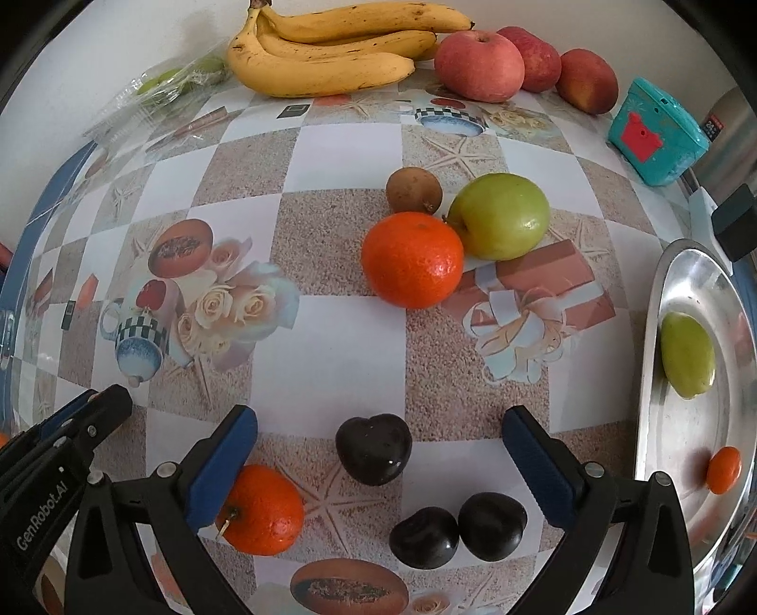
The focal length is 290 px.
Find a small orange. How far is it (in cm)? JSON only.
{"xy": [411, 259], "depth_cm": 9.7}
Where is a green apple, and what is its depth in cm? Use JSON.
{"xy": [500, 214], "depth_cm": 9.9}
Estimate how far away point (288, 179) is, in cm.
14.5
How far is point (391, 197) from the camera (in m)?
0.121
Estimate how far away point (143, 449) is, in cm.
10.6
